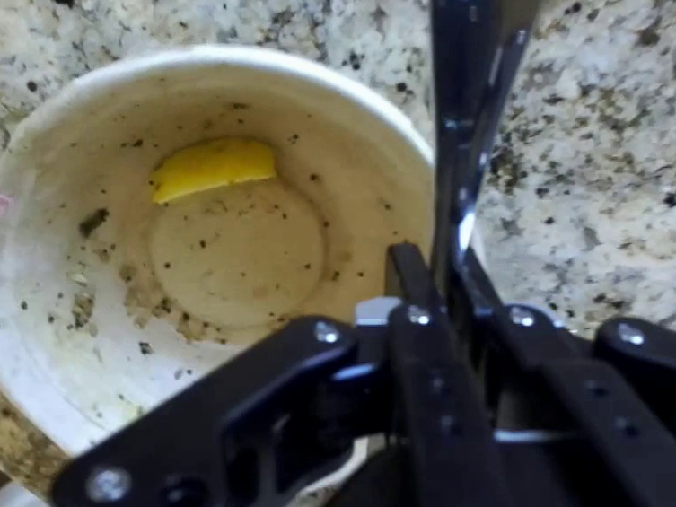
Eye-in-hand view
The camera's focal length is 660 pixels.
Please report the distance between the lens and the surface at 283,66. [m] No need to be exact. Around 0.22 metres.
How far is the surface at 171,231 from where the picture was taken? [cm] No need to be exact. It's roughly 30 centimetres from the lens.
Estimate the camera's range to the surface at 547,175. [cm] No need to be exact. It's about 31 centimetres away.
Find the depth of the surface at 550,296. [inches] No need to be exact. The depth is 13 inches.
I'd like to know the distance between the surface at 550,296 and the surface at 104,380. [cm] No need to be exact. The distance is about 22 centimetres.
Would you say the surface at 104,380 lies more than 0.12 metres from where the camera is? Yes
